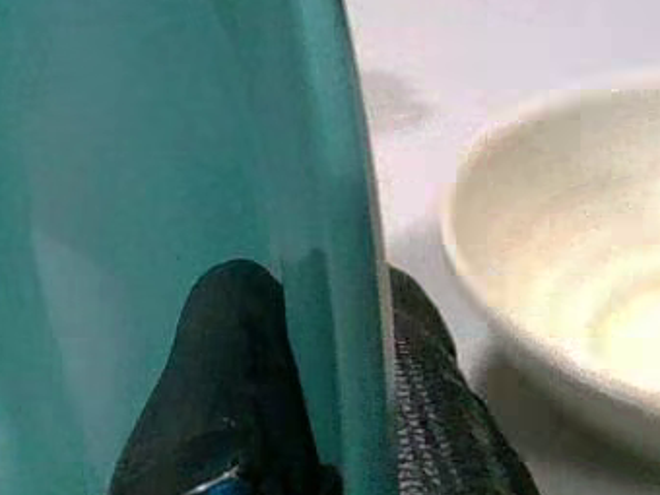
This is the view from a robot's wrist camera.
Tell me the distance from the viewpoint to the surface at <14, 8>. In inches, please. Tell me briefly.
In camera coordinates, the surface at <14, 8> has a depth of 6.0in.

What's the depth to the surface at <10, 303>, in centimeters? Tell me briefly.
The surface at <10, 303> lies at roughly 19.0cm from the camera.

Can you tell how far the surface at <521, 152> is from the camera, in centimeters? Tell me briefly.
In camera coordinates, the surface at <521, 152> has a depth of 26.3cm.

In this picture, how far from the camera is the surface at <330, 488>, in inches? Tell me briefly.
The depth of the surface at <330, 488> is 2.6in.

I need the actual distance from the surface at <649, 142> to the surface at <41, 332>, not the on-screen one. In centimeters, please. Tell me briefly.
The surface at <649, 142> and the surface at <41, 332> sit about 20.8cm from each other.

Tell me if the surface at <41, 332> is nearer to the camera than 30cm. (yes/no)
yes

